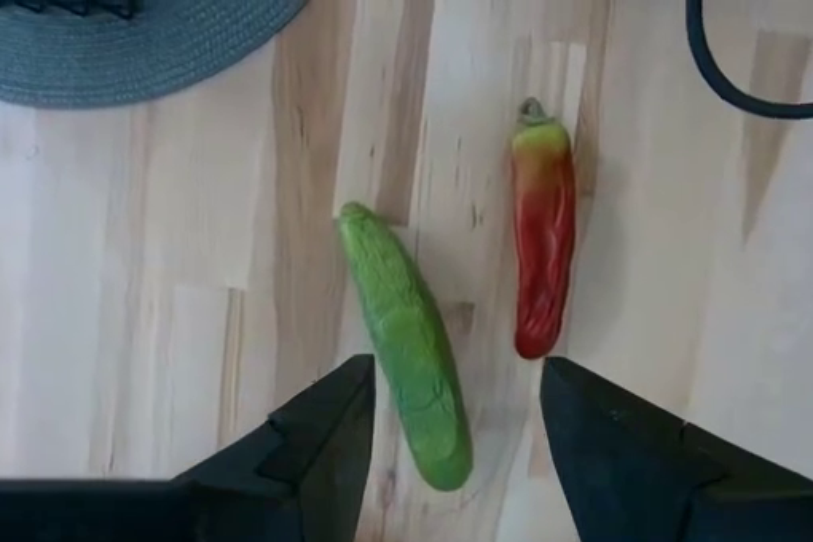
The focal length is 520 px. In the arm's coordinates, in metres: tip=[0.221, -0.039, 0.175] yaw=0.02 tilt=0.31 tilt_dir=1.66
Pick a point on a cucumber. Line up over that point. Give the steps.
Cucumber: pixel (405, 341)
Spot straight below the gripper: (447, 311)
Gap right in the image ≈ -0.022 m
Gap up in the image ≈ -0.014 m
Image right, in the arm's axes = (cos(yaw), sin(yaw)) = (cos(0.02), sin(0.02)) = (1.000, 0.020)
Image up, in the arm's axes = (-sin(yaw), cos(yaw)) = (-0.020, 1.000)
Move = gap right × image right + gap up × image up = -0.022 × (1.000, 0.020) + (-0.014) × (-0.020, 1.000) = (-0.022, -0.014) m
Goal = tip + move = (0.221, -0.039) + (-0.022, -0.014) = (0.199, -0.053) m
Length of the move = √((-0.022)² + (-0.014)²) = 0.026 m
Lined up before moving (within 0.02 m)? 0.026 ≥ 0.02, so no
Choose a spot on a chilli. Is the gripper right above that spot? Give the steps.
Chilli: pixel (541, 227)
Spot straight below the gripper: (447, 311)
Gap right in the image ≈ 0.048 m
Gap up in the image ≈ 0.045 m
Image right, in the arm's axes = (cos(yaw), sin(yaw)) = (cos(0.02), sin(0.02)) = (1.000, 0.020)
Image up, in the arm's axes = (-sin(yaw), cos(yaw)) = (-0.020, 1.000)
Move = gap right × image right + gap up × image up = 0.048 × (1.000, 0.020) + 0.045 × (-0.020, 1.000) = (0.047, 0.046) m
Goal = tip + move = (0.221, -0.039) + (0.047, 0.046) = (0.268, 0.007) m
Length of the move = √(0.047² + 0.046²) = 0.066 m
Lined up (within 0.02 m)? 0.066 ≥ 0.02, so no
